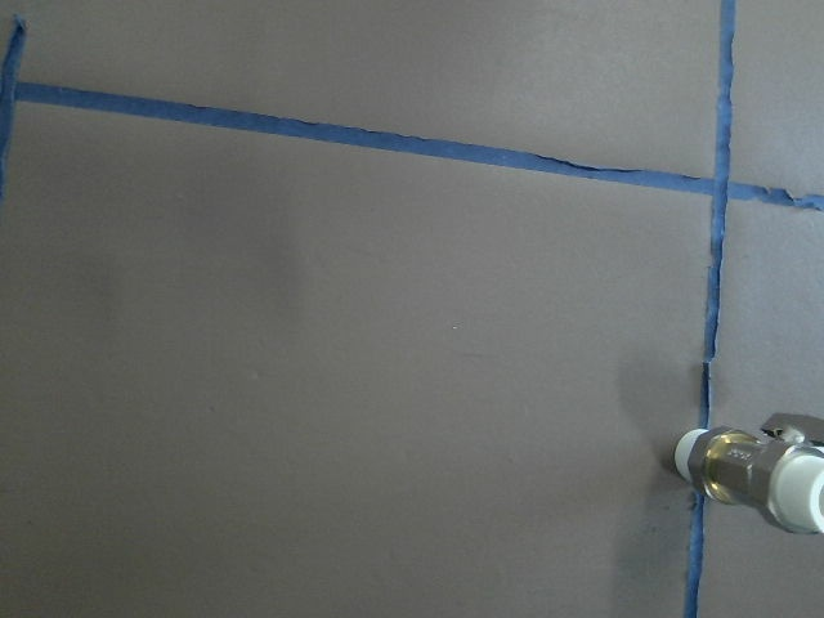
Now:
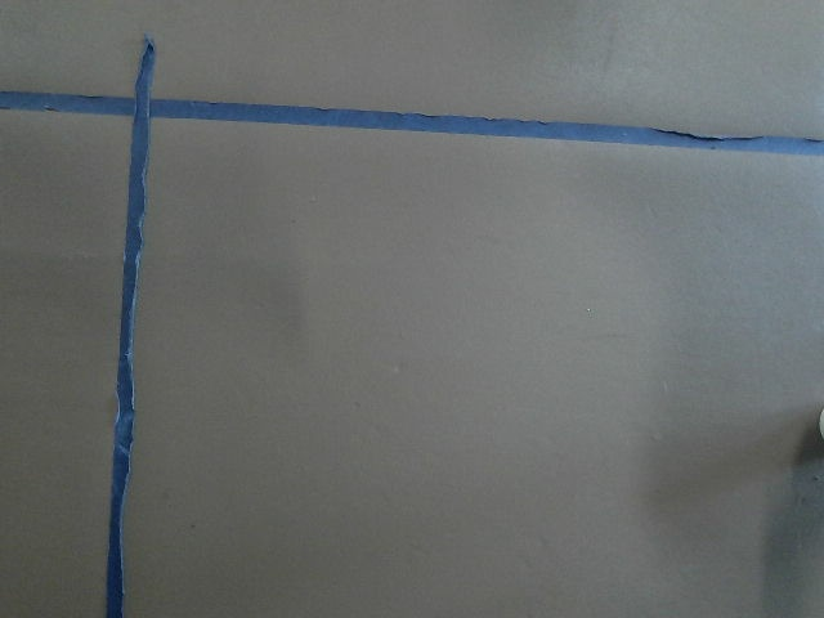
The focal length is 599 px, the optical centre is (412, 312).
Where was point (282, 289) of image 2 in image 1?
[141, 286]
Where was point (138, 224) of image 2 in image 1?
out of view
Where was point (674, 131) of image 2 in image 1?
[552, 158]
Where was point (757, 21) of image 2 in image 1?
[643, 56]
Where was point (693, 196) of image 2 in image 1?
[567, 223]
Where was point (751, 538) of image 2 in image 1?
[600, 564]
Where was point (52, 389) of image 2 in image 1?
out of view
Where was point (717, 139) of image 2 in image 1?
[595, 169]
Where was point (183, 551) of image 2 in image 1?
[15, 550]
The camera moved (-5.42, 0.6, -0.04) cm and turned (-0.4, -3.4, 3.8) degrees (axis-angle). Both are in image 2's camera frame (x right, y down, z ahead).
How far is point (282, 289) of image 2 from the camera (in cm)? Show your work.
Match in image 1: (141, 286)
Lens distortion: small
Without the rotation = (141, 286) rotated by (0.4, 3.4, -3.8) degrees = (181, 299)
Shift in x = 181 - 282 = -101 px
Pixels from centre = 181 - 412 = -231 px
Depth = (focal length * move right - pixels from centre * move ahead) / shift = (599 * (-5.42) - (-231) * (-0.04)) / (-101) = (-3246.58 - 9.24) / (-101) = -3255.82 / (-101) = 32.2 cm
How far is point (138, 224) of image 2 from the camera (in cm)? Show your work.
Match in image 1: out of view, so can't triangulate
Depth by eye: about 31.8 cm
